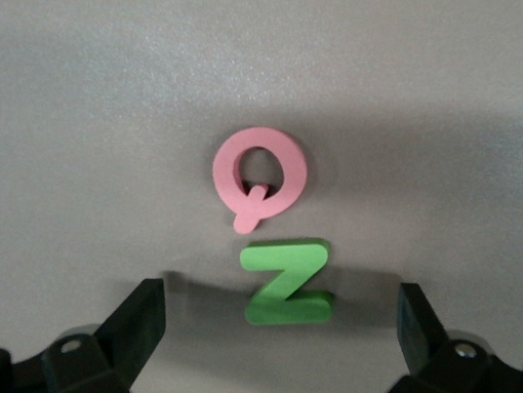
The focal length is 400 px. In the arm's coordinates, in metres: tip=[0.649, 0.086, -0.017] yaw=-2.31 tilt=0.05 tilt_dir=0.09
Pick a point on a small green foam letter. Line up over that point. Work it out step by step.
Small green foam letter: pixel (279, 303)
Spot straight below the gripper: (281, 301)
Gap right in the picture ~ 0.001 m
Gap up in the picture ~ 0.008 m
Picture right, in the arm's axes = (cos(yaw), sin(yaw)) = (cos(-2.31), sin(-2.31)) = (-0.674, -0.739)
Picture up, in the arm's axes = (-sin(yaw), cos(yaw)) = (0.739, -0.674)
Move = gap right * picture right + gap up * picture up = 0.001 * (-0.674, -0.739) + 0.008 * (0.739, -0.674) = (0.005, -0.006) m
Goal = tip + move = (0.649, 0.086) + (0.005, -0.006) = (0.654, 0.080) m
Distance to move = sqrt(0.005**2 + (-0.006)**2) = 0.008 m
Lined up to begin with (within 0.02 m)? 0.008 < 0.02, so yes
